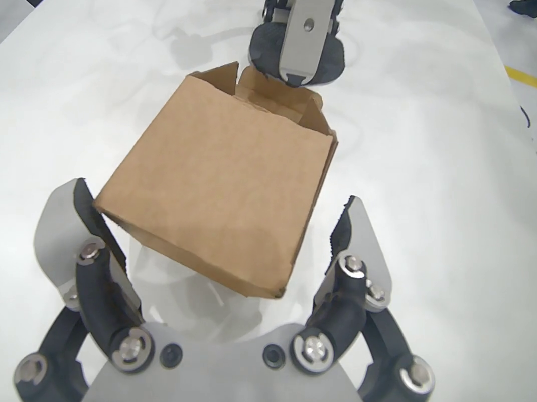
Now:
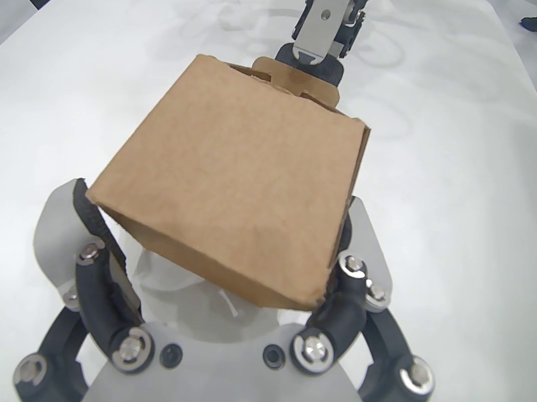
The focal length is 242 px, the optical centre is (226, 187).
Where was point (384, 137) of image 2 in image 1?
[359, 122]
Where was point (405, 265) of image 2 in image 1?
hidden
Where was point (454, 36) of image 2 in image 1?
[432, 23]
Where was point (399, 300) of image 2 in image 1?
hidden
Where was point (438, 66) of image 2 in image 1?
[414, 53]
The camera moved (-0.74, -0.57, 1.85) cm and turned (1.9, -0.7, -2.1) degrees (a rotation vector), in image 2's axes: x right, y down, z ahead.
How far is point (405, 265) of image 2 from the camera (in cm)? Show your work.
Match in image 1: hidden, so can't triangulate
Depth ~ 15.4 cm
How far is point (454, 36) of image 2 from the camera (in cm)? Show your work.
Match in image 1: (432, 23)
Lens distortion: too large to triangulate
Depth ~ 29.2 cm
